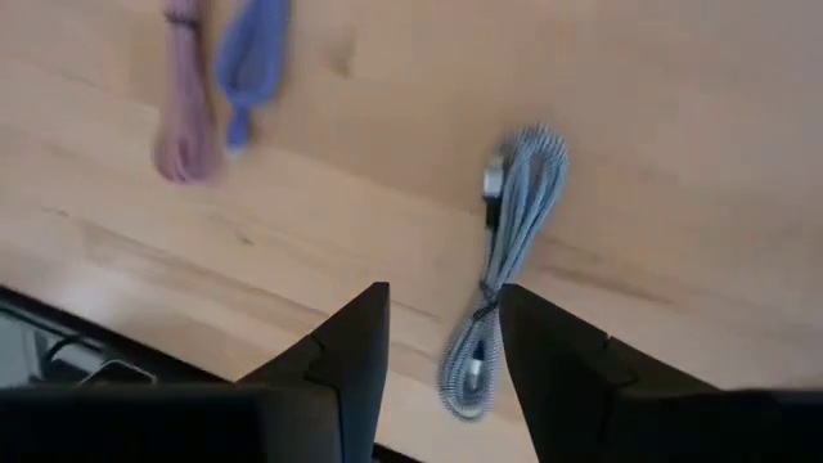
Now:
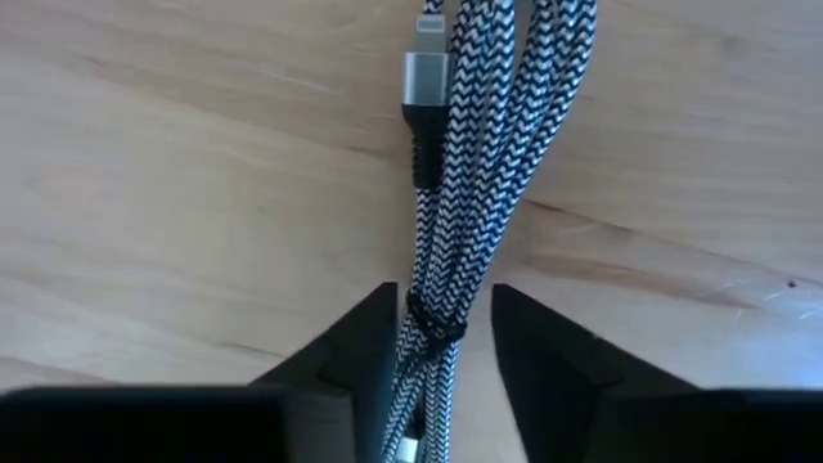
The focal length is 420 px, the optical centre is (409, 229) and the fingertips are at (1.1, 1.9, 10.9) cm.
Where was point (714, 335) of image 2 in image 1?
[654, 318]
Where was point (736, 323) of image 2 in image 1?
[667, 312]
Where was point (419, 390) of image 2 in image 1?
[483, 329]
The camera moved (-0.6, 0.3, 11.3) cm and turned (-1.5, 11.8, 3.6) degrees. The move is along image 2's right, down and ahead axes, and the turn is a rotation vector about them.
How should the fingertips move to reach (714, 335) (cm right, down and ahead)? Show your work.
Same point in image 1: (654, 318)
Lens distortion: small
Corrected for the turn = (654, 318) rotated by (1.5, -11.8, -3.6) degrees = (553, 288)
Shift in x = 553 - 714 = -161 px
Pixels from centre = 553 - 409 = 144 px
Depth = (focal length · move right - pixels from centre · move ahead) / shift = (420 · (-0.6) - 144 · 11.3) / (-161) = (-252 - 1627.2) / (-161) = -1879.2 / (-161) = 11.7 cm
Right of the camera = (x - centre x) · depth / focal length = (714 - 409) · 11.7 / 420 = 8.5 cm
Down from the camera = (y - centre y) · depth / focal length = (335 - 229) · 11.7 / 420 = 3.0 cm
From the fingertips = (right, down, depth) - fingertips = (8.5, 3.0, 11.7) - (1.1, 1.9, 10.9) = (7.4, 1.1, 0.8) cm
Between the fingers? no
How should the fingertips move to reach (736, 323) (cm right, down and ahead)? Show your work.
Same point in image 1: (667, 312)
Lens distortion: small
Corrected for the turn = (667, 312) rotated by (1.5, -11.8, -3.6) degrees = (563, 281)
Shift in x = 563 - 736 = -173 px
Pixels from centre = 563 - 409 = 154 px
Depth = (focal length · move right - pixels from centre · move ahead) / shift = (420 · (-0.6) - 154 · 11.3) / (-173) = (-252 - 1740.2) / (-173) = -1992.2 / (-173) = 11.5 cm
Right of the camera = (x - centre x) · depth / focal length = (736 - 409) · 11.5 / 420 = 9.0 cm
Down from the camera = (y - centre y) · depth / focal length = (323 - 229) · 11.5 / 420 = 2.6 cm
From the fingertips = (right, down, depth) - fingertips = (9.0, 2.6, 11.5) - (1.1, 1.9, 10.9) = (7.9, 0.7, 0.6) cm
Between the fingers? no
